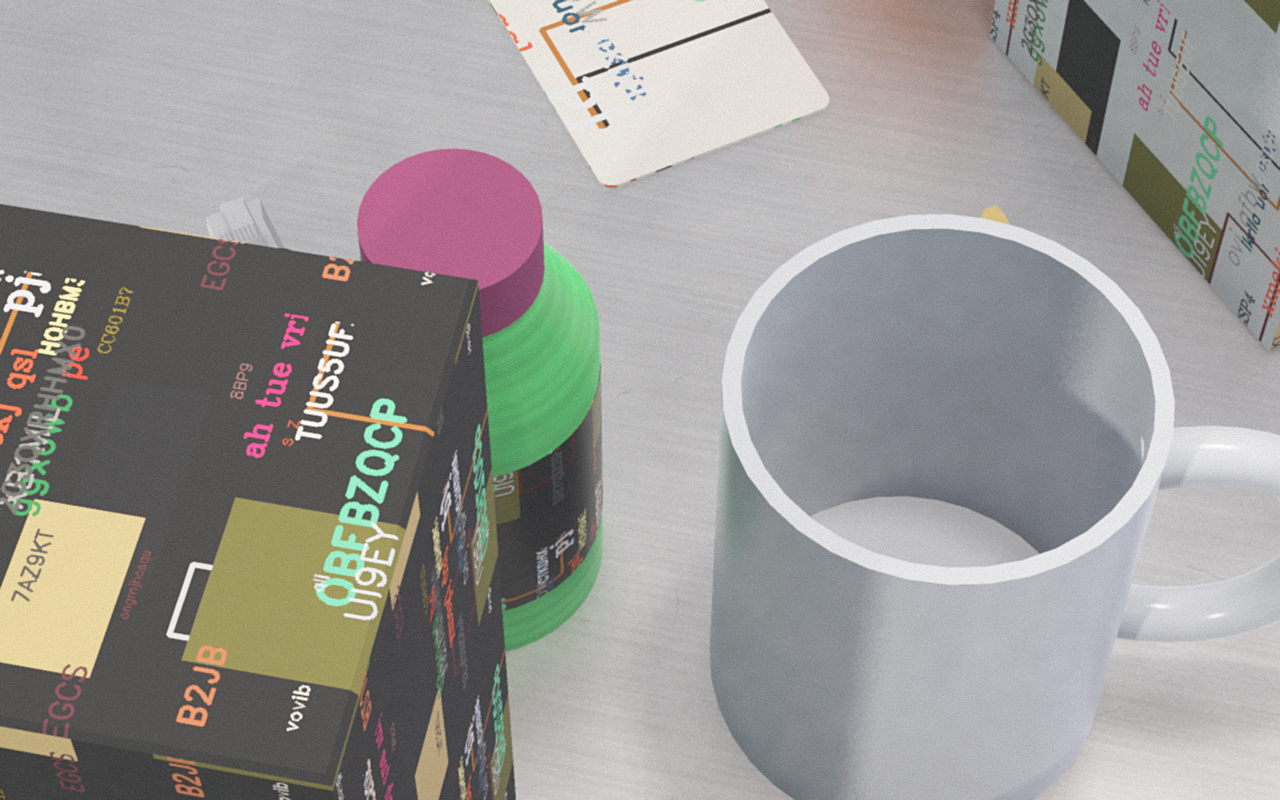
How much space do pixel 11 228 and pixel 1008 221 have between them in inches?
11.96

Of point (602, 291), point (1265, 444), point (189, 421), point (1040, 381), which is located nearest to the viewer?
point (189, 421)

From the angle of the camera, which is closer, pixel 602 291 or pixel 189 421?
pixel 189 421

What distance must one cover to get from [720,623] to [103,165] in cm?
18.1

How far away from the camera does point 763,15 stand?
615 mm

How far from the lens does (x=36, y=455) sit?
300 mm

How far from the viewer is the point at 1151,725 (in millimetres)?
516

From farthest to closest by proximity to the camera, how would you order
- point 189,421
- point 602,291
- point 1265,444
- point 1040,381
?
1. point 602,291
2. point 1040,381
3. point 1265,444
4. point 189,421

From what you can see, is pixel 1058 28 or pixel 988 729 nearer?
pixel 988 729

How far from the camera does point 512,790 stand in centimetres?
41.3

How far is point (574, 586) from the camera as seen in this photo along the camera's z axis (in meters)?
0.522

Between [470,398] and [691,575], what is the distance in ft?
0.710

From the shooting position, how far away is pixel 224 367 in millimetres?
307

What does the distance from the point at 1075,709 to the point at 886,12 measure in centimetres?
19.0

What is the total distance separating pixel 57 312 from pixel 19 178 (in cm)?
28.8

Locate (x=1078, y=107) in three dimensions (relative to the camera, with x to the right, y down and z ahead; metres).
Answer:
(0.091, -0.061, 0.590)

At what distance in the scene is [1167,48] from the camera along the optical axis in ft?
1.798

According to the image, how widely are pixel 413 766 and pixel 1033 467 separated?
0.711ft

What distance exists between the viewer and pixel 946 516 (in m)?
0.537

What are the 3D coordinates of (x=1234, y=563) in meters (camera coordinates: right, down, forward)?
(0.113, 0.031, 0.536)

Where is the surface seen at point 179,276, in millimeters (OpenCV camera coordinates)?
(-51, -14, 314)

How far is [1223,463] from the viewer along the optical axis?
45.9 cm

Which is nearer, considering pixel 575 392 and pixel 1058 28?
pixel 575 392
